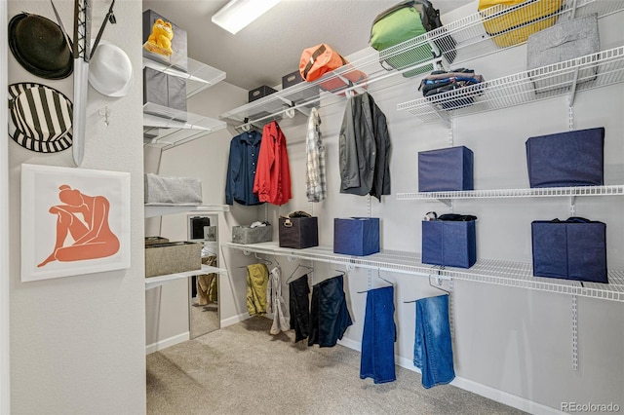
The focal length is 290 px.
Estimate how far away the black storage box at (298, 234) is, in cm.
258.4
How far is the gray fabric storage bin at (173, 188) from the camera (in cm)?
168.8
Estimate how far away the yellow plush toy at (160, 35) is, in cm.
166.0
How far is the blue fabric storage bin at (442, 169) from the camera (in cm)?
177.4
